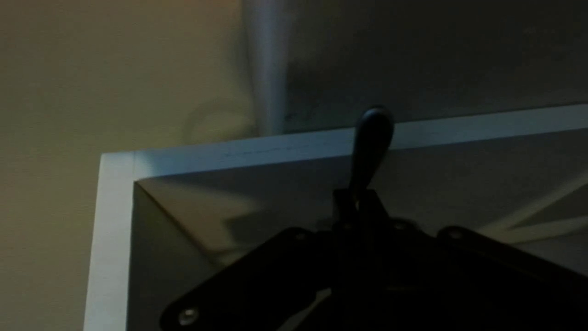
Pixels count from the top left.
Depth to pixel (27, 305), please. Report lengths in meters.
Depth: 0.41 meters.

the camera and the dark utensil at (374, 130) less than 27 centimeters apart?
Yes.

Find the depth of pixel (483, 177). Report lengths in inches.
Roughly 8 inches.

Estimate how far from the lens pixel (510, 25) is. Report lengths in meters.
About 0.11 meters from the camera.

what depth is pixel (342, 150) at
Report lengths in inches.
About 6 inches from the camera.

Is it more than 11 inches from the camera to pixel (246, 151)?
No.

